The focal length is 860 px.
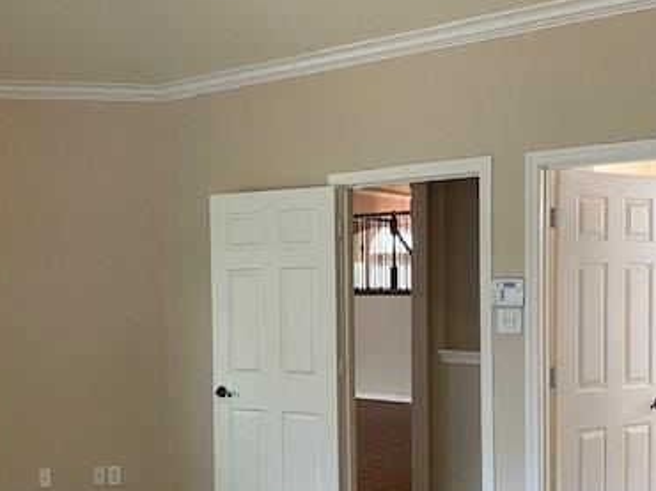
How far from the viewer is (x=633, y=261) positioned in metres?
4.23

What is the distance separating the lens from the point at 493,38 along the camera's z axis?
13.2 feet

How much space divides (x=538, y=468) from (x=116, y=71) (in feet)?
10.9

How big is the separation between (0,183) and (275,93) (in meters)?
1.82

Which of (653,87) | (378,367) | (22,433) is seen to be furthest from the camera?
(378,367)

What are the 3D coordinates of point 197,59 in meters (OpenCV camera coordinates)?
(-0.73, -1.05, 4.97)

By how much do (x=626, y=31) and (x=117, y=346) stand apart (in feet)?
11.3

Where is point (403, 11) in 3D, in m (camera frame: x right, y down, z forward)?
(0.36, -1.10, 4.15)

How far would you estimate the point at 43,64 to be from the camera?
16.9 ft

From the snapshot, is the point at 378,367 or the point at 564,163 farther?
the point at 378,367

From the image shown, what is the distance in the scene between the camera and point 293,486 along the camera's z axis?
461 centimetres

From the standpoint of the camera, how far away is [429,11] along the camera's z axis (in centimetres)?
409

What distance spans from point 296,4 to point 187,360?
2.23 m

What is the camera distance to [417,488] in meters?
5.56

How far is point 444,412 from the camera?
5.54 meters

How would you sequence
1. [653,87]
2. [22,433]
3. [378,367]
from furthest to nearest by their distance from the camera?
1. [378,367]
2. [22,433]
3. [653,87]

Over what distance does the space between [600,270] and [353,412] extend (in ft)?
4.91

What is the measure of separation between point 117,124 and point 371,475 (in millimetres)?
3402

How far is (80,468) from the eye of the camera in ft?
17.3

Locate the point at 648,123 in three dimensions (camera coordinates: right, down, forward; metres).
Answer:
(1.34, -0.51, 3.60)

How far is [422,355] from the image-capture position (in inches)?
218

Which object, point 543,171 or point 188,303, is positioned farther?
point 188,303

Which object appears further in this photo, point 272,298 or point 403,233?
point 403,233
